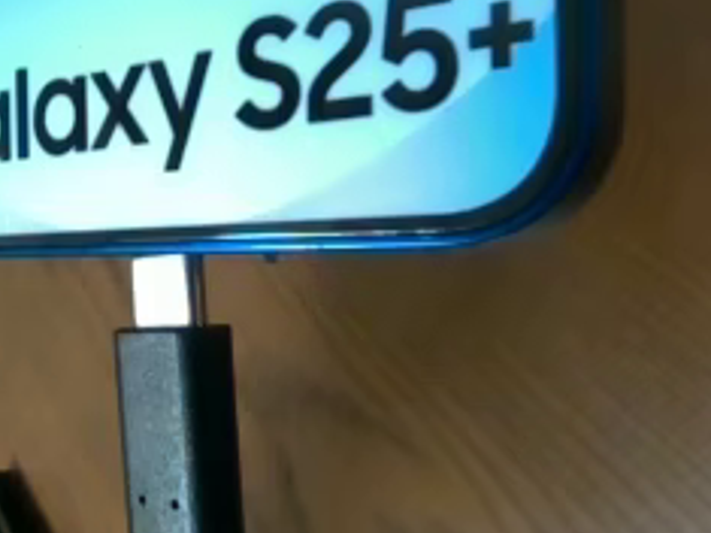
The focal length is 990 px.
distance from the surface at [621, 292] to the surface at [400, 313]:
87 mm
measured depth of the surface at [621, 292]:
326 mm
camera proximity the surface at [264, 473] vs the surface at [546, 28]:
the surface at [546, 28]
